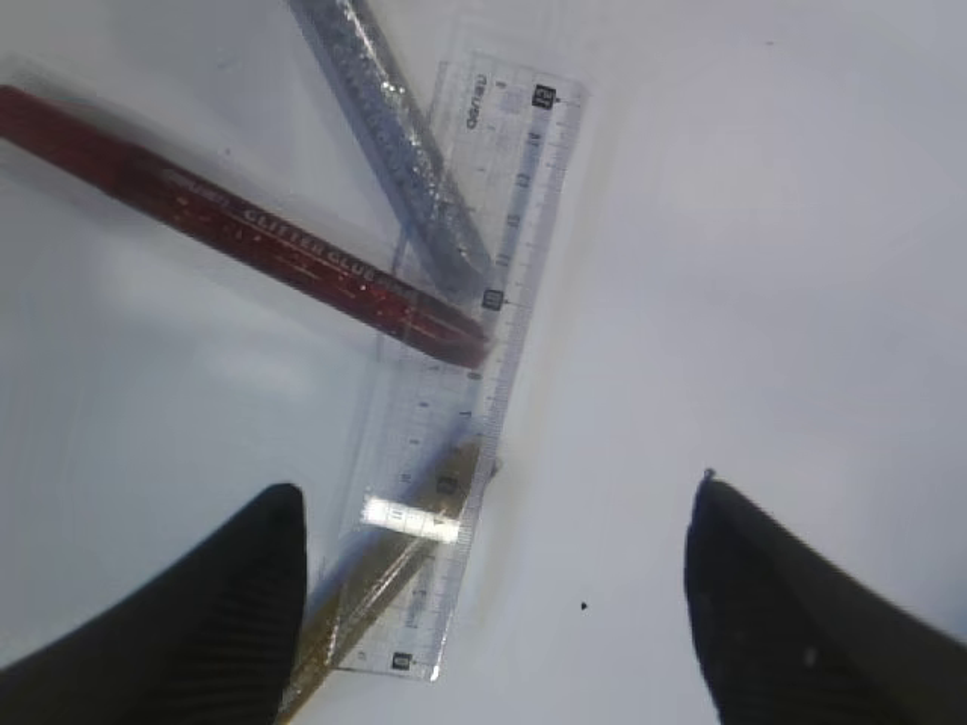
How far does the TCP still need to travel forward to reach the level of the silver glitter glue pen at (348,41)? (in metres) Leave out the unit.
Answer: 0.085
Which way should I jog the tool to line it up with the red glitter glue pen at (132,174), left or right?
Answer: left
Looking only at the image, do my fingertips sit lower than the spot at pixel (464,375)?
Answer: yes
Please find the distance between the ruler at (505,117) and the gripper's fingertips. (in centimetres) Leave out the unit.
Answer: 10.4
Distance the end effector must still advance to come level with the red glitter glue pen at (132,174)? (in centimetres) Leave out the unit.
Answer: 7.3
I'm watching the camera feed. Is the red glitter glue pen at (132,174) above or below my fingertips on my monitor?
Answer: above
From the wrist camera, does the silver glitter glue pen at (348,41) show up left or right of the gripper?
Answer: left
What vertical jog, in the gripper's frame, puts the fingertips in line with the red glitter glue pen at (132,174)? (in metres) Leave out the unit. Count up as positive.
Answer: 0.046
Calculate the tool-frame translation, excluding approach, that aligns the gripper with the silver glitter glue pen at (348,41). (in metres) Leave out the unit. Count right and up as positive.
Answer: (-0.034, 0.075)
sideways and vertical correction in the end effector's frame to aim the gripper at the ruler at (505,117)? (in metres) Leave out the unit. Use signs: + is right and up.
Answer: (0.002, 0.058)
